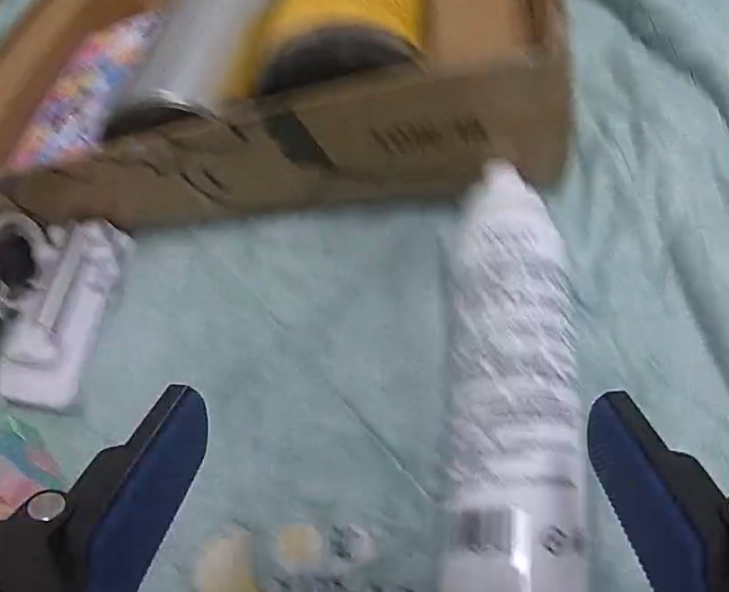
pixel (287, 429) z distance from camera ... 20.6 centimetres
pixel (174, 164) z distance from camera ... 24.2 centimetres
pixel (307, 133) z distance from camera ... 21.9 centimetres
pixel (99, 195) z distance from camera ... 26.8 centimetres
pixel (228, 482) z distance from camera ... 20.1 centimetres
